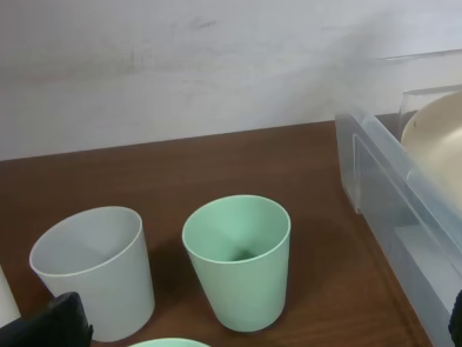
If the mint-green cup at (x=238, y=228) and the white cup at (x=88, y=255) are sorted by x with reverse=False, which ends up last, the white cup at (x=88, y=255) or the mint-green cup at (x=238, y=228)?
the mint-green cup
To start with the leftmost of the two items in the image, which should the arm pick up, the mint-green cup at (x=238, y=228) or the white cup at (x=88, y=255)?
the white cup
